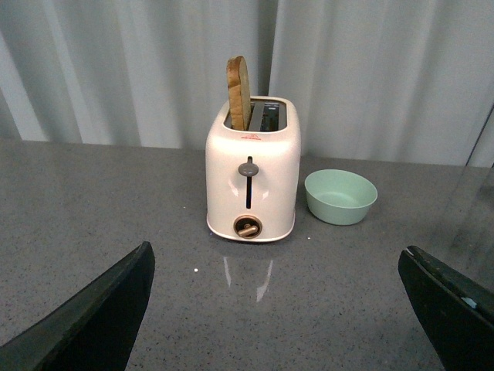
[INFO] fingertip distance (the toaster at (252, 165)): 26.4 cm.
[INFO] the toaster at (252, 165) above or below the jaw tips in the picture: Above.
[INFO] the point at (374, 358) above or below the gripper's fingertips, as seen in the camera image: Below.
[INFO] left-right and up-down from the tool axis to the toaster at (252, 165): Left 0.1 cm, down 8.7 cm.
